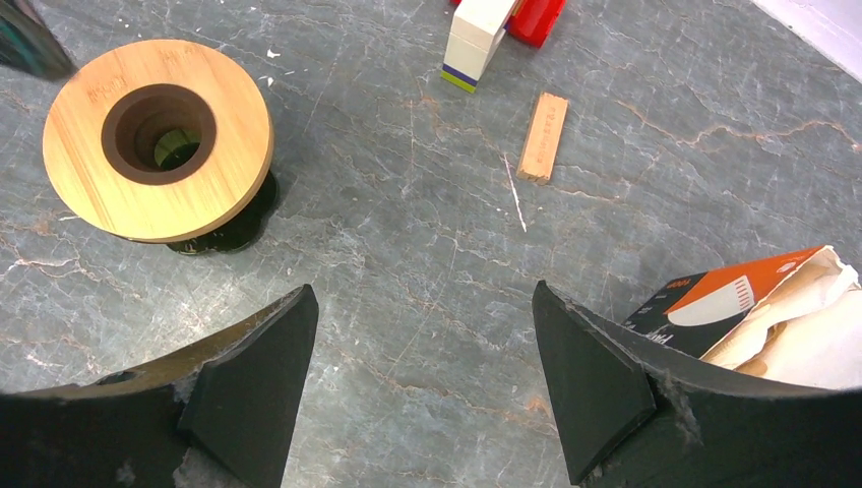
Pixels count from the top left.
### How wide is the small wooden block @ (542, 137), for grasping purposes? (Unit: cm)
~2.7 centimeters

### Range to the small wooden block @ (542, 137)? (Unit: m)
~0.357 meters

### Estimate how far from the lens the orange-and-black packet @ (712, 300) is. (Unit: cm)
~27.0 centimeters

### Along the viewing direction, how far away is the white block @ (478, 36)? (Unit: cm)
~30.7 centimeters

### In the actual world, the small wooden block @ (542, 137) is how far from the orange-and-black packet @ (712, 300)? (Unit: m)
~0.171 meters

